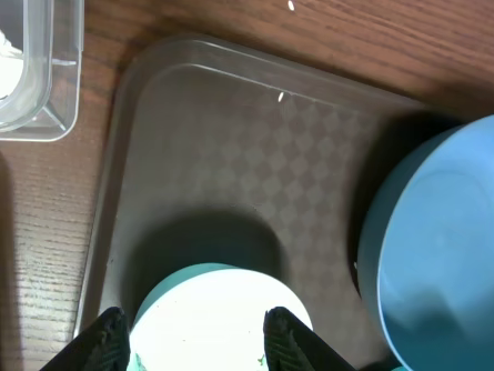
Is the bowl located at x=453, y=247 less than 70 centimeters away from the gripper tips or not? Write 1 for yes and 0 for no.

1

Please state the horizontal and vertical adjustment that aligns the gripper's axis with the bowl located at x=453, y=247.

right 21.8 centimeters, down 9.6 centimeters

